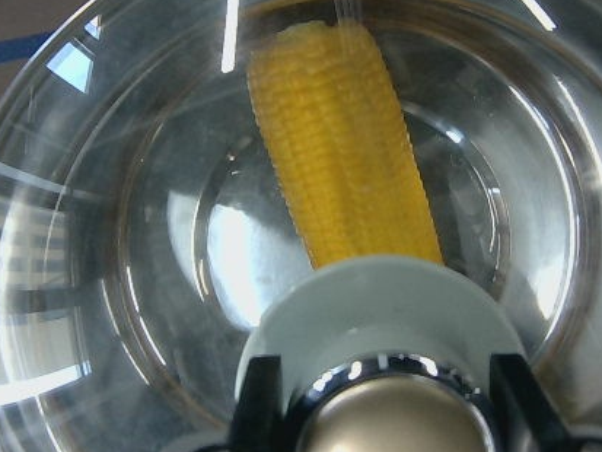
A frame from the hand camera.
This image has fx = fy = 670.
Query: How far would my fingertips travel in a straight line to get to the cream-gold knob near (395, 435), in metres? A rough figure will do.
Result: around 0.03m
